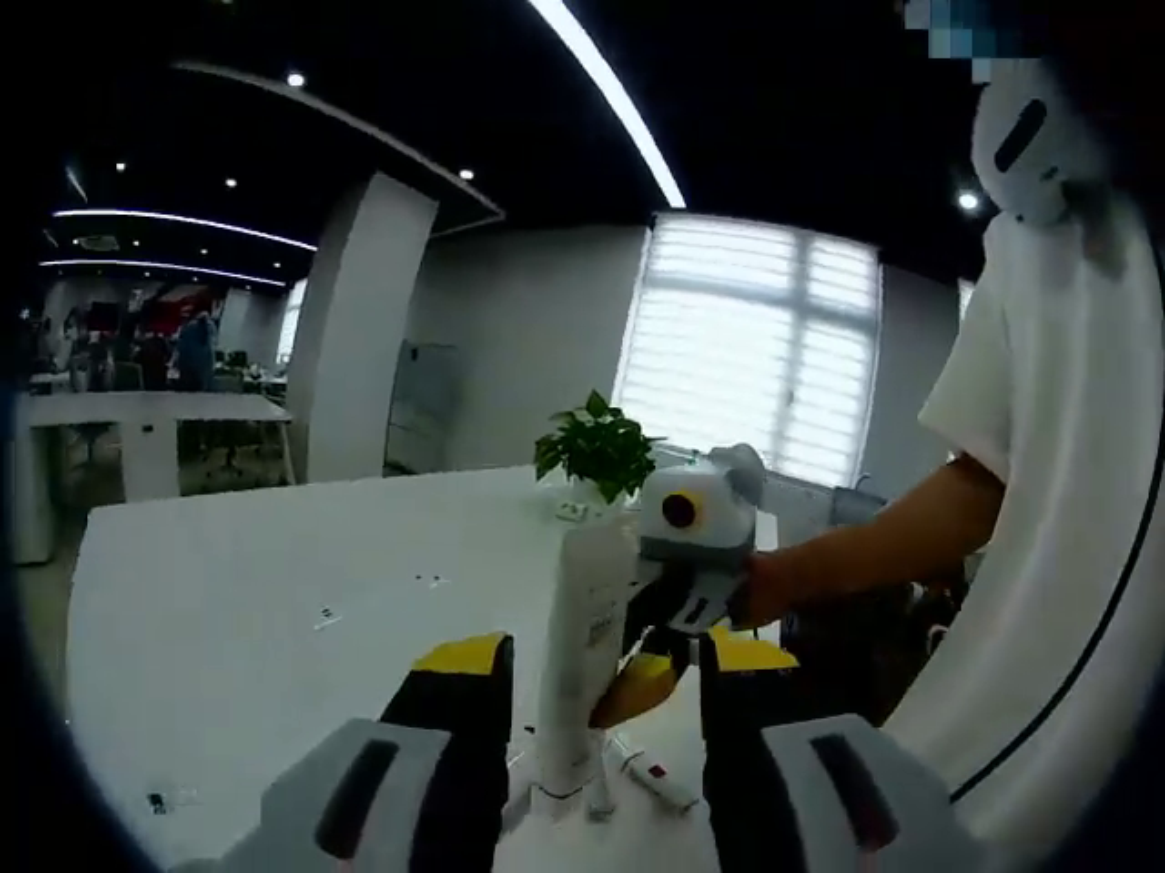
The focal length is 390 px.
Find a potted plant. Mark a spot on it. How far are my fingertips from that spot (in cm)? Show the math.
Where the fingertips would meet: at (592, 610), depth: about 12.4 cm
Potted plant: at (601, 446), depth: about 105.9 cm
Ahead = object depth - fingertip depth = 105.9 - 12.4 = 93.5 cm
Right of the fingertips: about 0.8 cm
Down from the fingertips: about -9.2 cm
Straight-line distance = sqrt(ahead^2 + right^2 + down^2) = sqrt(93.5^2 + 0.8^2 + (-9.2)^2) = 94.0 cm
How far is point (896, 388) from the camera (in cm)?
192.3
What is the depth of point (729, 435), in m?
2.404
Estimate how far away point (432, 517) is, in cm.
89.4
